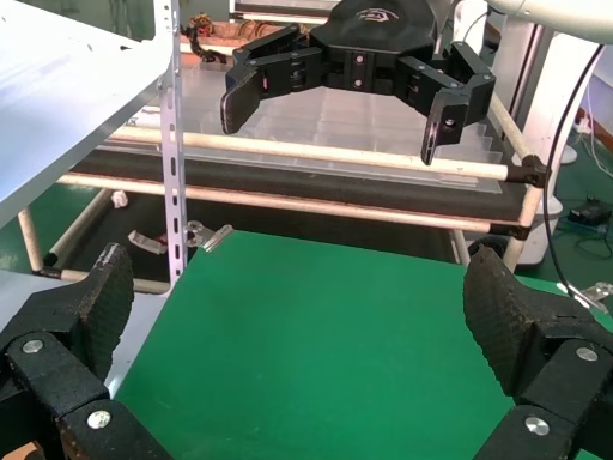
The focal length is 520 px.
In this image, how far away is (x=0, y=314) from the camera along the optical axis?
0.750 m

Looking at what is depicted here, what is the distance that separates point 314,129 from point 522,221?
46.7 cm

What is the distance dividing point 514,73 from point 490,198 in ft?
3.212

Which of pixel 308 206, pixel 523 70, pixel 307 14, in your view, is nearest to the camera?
pixel 308 206

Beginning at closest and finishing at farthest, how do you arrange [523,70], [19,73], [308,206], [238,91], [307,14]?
[238,91]
[19,73]
[308,206]
[523,70]
[307,14]

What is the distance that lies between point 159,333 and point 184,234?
7.23 inches

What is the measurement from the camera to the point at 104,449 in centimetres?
7.8

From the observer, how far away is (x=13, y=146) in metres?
0.392

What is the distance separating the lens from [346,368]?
0.603 metres

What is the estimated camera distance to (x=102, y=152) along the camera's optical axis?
1.036m

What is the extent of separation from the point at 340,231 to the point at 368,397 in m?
0.727

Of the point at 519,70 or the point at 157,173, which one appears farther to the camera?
the point at 519,70

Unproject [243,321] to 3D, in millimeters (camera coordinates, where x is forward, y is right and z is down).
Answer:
(646, -79, 114)

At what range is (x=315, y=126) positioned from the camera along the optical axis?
1.180 m

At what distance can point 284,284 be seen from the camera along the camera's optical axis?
71.5 centimetres

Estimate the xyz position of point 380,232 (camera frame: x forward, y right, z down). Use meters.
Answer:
(1.308, 0.180, 0.008)

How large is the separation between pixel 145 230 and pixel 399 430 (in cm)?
106.2

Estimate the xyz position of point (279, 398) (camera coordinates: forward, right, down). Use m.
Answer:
(0.555, -0.030, 0.180)

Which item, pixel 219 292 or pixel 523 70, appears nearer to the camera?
pixel 219 292

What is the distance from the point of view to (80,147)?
0.416 metres

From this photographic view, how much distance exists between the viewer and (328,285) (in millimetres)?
722

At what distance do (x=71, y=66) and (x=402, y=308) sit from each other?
0.493m

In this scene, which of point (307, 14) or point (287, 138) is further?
point (307, 14)
